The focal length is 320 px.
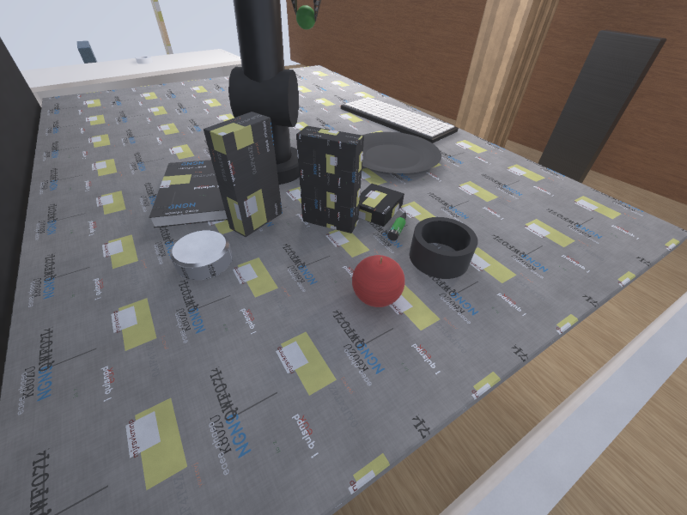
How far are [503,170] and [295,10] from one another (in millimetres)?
735

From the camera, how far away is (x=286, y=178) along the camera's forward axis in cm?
69.1

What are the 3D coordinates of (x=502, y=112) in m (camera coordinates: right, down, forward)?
(0.930, -0.845, 1.886)

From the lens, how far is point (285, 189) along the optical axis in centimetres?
68.4

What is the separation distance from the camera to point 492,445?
1.066 m

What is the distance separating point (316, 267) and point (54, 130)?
90.4 cm

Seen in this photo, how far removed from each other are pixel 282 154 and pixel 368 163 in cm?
20.2

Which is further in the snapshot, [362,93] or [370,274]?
[362,93]

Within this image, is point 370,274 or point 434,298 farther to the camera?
point 434,298

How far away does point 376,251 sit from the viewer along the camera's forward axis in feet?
1.784

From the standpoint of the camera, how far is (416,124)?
92.7 cm

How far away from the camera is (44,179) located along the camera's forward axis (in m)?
0.687

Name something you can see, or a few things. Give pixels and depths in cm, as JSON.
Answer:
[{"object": "marker", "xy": [397, 227], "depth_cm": 56.4}, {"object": "can", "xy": [201, 255], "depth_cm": 47.5}, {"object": "book", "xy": [188, 196], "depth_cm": 61.4}, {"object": "box", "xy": [246, 171], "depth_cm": 50.1}]

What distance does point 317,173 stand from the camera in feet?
1.713

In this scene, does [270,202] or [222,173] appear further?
[270,202]

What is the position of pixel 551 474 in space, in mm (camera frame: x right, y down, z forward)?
(105, 110, 163)

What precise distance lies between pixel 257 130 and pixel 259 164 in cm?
5.4

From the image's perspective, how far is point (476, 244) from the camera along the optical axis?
490 millimetres
